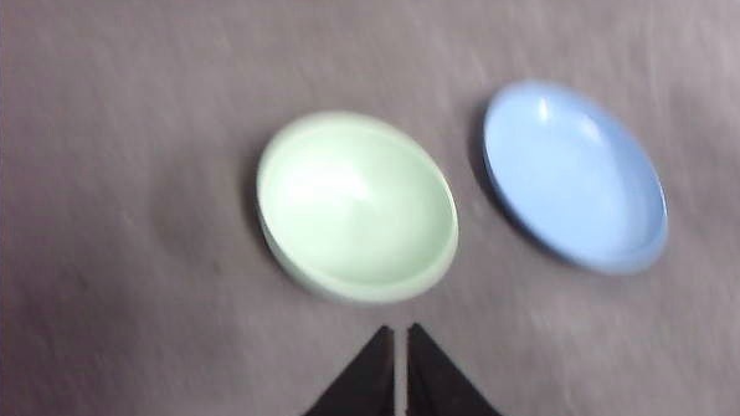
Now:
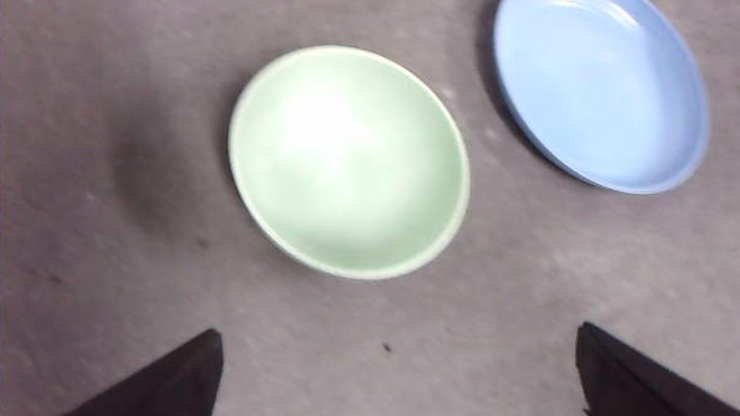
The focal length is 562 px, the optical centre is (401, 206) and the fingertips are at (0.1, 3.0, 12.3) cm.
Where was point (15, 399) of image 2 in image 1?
[28, 379]
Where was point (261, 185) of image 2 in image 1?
[279, 219]
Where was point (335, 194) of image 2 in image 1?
[341, 237]
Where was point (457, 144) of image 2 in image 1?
[449, 202]
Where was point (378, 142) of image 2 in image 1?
[381, 201]
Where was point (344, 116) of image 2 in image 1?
[354, 178]
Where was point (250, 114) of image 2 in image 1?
[276, 166]
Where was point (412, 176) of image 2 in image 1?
[409, 229]
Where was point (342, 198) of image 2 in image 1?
[347, 237]
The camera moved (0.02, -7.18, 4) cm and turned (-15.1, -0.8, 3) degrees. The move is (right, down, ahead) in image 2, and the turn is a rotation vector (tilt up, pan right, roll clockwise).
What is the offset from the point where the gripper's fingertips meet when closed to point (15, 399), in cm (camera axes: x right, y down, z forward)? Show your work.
Same point in image 1: (28, 379)
Lens distortion: small
Corrected for the turn = (28, 379) rotated by (15.1, 0.8, -3) degrees = (62, 243)
Shift in y = 243 - 399 = -156 px
Pixels from centre = 243 - 206 = 37 px
Depth = (focal length × move down - pixels from centre × move ahead) / shift = (562 × (-7.18) - 37 × 4) / (-156) = (-4035.16 - 148) / (-156) = -4183.16 / (-156) = 26.8 cm
Right of the camera = (x - centre x) × depth / focal length = (15 - 401) × 26.8 / 562 = -18.4 cm
Down from the camera = (y - centre y) × depth / focal length = (399 - 206) × 26.8 / 562 = 9.2 cm
Offset = (right, down, depth) - fingertips = (-18.4, 9.2, 26.8) - (0.1, 3.0, 12.3) = (-18.5, 6.2, 14.5) cm
Between the fingers? no
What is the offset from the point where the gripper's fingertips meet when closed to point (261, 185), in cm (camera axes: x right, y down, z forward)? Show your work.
Same point in image 1: (279, 219)
Lens distortion: small
Corrected for the turn = (279, 219) rotated by (15.1, 0.8, -3) degrees = (281, 75)
Shift in y = 75 - 185 = -110 px
Pixels from centre = 75 - 206 = -131 px
Depth = (focal length × move down - pixels from centre × move ahead) / shift = (562 × (-7.18) - (-131) × 4) / (-110) = (-4035.16 - (-524)) / (-110) = -3511.16 / (-110) = 31.9 cm
Right of the camera = (x - centre x) × depth / focal length = (261 - 401) × 31.9 / 562 = -7.9 cm
Down from the camera = (y - centre y) × depth / focal length = (185 - 206) × 31.9 / 562 = -1.2 cm
Offset = (right, down, depth) - fingertips = (-7.9, -1.2, 31.9) - (0.1, 3.0, 12.3) = (-8.0, -4.2, 19.6) cm
Between the fingers? no
